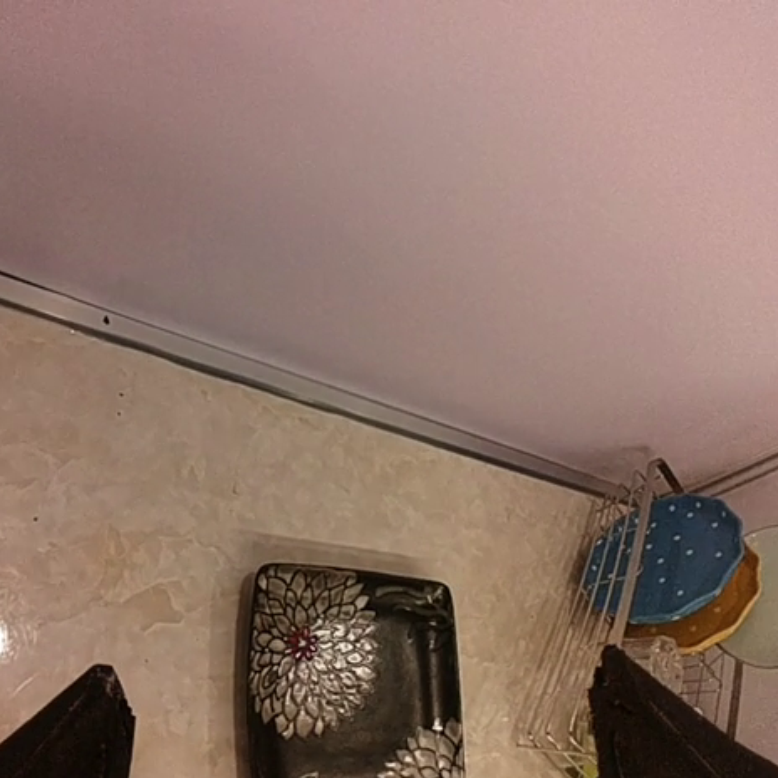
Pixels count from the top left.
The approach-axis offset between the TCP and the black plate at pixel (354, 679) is 22.2cm.
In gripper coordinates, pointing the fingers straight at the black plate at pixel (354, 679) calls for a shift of 0.3cm to the right and 28.7cm down.
